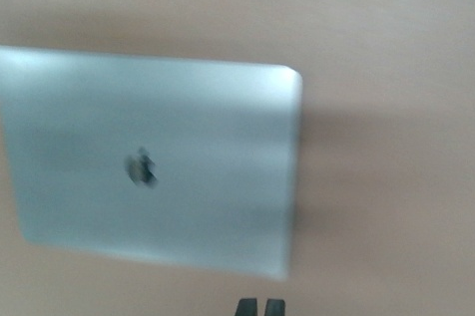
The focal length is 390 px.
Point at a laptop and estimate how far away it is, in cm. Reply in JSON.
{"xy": [153, 171], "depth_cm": 39.0}
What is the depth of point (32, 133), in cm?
39.5
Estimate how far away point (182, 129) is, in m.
0.372
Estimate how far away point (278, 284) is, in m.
0.419
